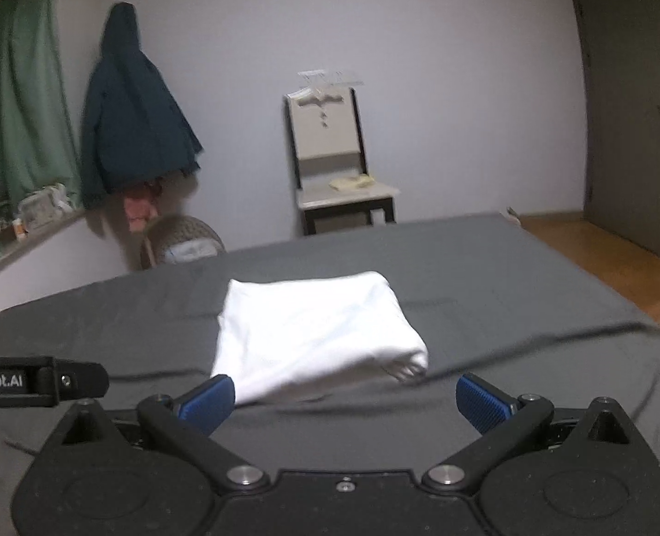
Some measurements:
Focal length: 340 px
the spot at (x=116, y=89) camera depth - 109.4 cm.
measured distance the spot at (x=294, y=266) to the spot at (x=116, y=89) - 124.2 cm.
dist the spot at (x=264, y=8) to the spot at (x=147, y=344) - 172.1 cm.
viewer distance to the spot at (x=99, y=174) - 118.9 cm.
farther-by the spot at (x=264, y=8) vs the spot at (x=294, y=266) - 75.1 cm.
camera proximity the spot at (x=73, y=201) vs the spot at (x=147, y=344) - The spot at (x=147, y=344).
